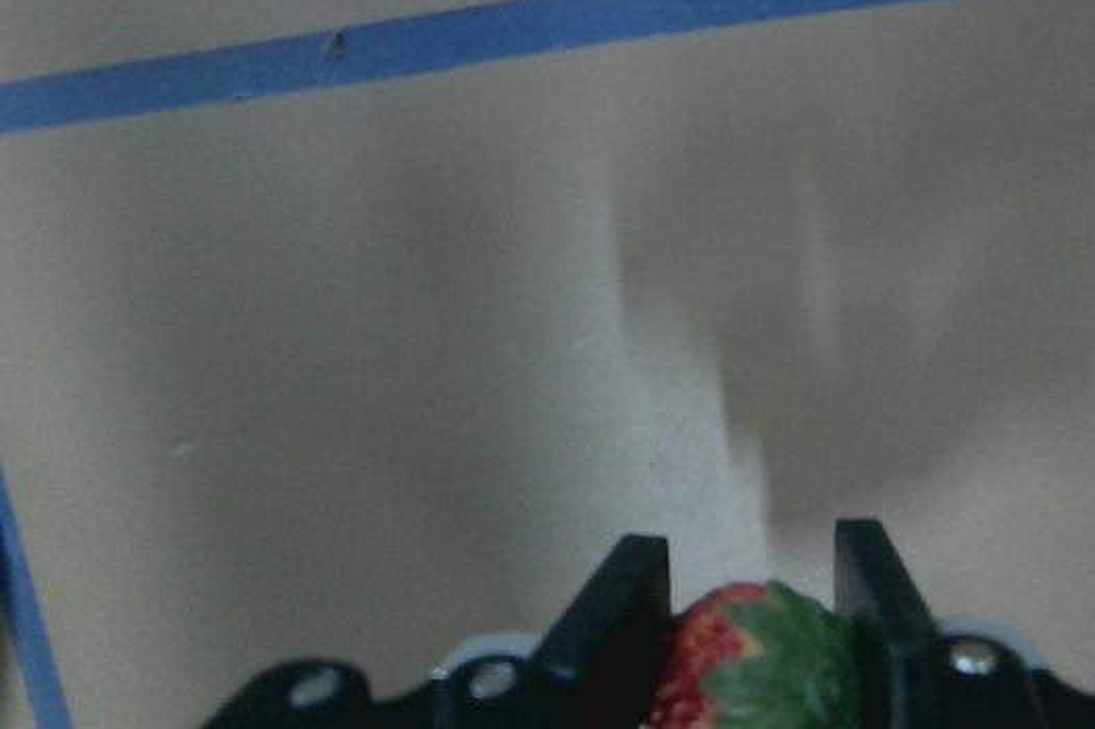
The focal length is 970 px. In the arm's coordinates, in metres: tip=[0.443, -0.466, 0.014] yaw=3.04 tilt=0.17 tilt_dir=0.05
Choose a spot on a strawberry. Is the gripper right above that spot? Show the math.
Strawberry: at (752, 661)
Where the gripper would land: (742, 580)
Error right in the picture ≈ 0.005 m
Error up in the picture ≈ 0.008 m (measured parallel to the ground, though from here the point appears below the landing spot)
Picture right, in the arm's axes = (cos(yaw), sin(yaw)) = (cos(3.04), sin(3.04)) = (-0.995, 0.101)
Picture up, in the arm's axes = (-sin(yaw), cos(yaw)) = (-0.101, -0.995)
Move = error right × picture right + error up × picture up = 0.005 × (-0.995, 0.101) + 0.008 × (-0.101, -0.995) = (-0.006, -0.007) m
Target = tip + move = (0.443, -0.466) + (-0.006, -0.007) = (0.437, -0.473) m
Length of the move = √((-0.006)² + (-0.007)²) = 0.009 m
Lined up (within 0.02 m)? 0.009 < 0.02, so yes
